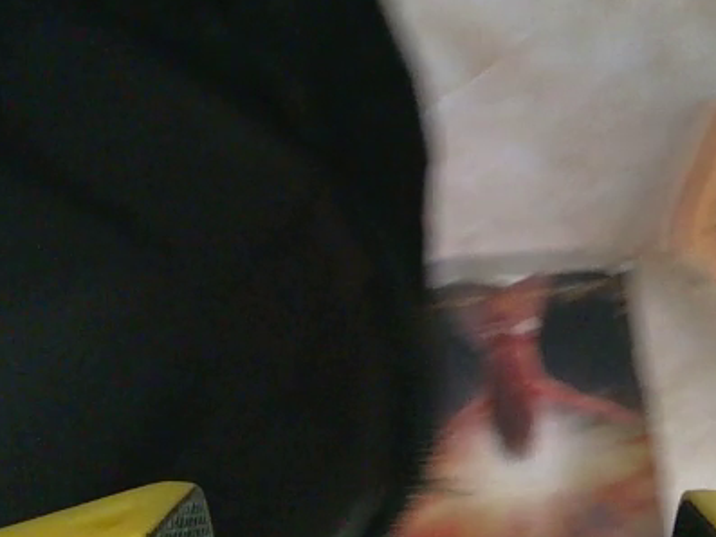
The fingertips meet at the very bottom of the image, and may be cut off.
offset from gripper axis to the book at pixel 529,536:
Right 0.036 m / down 0.152 m
